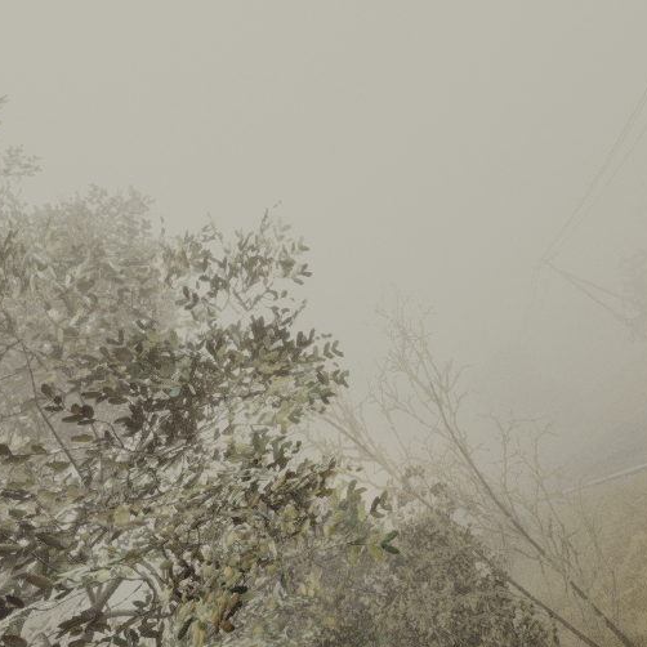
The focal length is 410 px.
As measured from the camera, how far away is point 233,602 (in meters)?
3.16

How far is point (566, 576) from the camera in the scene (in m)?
8.91

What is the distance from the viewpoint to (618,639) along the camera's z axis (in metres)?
9.09

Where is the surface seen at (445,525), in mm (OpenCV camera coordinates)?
(3170, 5116, 10664)

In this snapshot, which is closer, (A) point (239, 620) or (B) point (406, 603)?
(A) point (239, 620)

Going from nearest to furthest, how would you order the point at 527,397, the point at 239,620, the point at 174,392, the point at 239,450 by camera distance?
the point at 174,392
the point at 239,450
the point at 239,620
the point at 527,397

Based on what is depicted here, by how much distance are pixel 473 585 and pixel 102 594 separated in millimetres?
8268

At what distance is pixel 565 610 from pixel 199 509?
14.2 meters

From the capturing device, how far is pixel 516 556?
2163 centimetres

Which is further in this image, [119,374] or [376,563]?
[376,563]

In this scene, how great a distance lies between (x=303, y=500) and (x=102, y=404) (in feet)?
20.8

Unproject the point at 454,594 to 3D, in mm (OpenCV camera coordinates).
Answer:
(2842, 5754, 8980)

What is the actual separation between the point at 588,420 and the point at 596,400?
8.06 metres

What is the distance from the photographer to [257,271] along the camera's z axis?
4885 mm

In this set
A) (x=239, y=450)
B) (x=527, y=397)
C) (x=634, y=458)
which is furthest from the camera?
(x=527, y=397)

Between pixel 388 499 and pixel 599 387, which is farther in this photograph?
pixel 599 387

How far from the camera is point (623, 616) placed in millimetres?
9778
